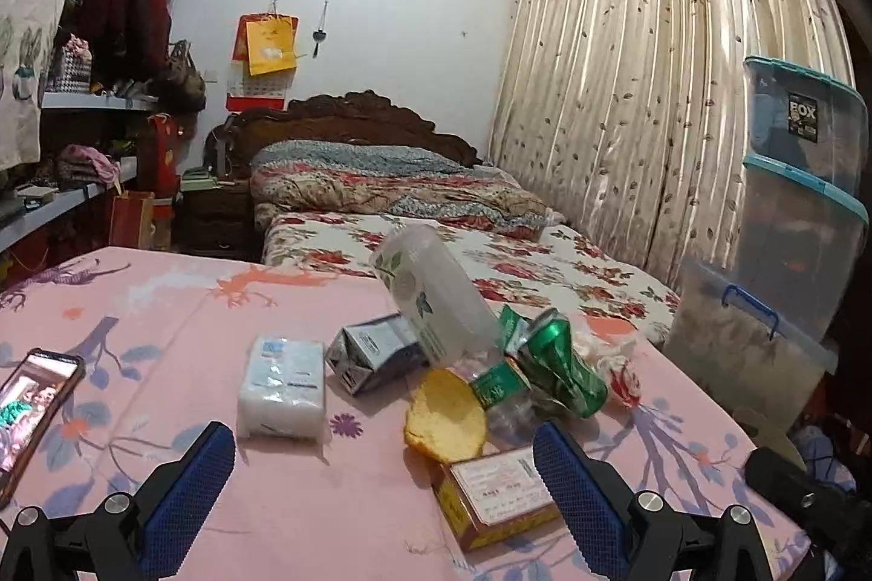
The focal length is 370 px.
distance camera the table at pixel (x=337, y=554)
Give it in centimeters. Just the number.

18.5

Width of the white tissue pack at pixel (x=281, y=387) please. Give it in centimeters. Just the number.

6.2

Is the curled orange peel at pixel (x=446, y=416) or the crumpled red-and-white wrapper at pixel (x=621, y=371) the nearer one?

curled orange peel

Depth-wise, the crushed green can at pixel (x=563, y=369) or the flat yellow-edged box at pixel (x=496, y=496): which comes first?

flat yellow-edged box

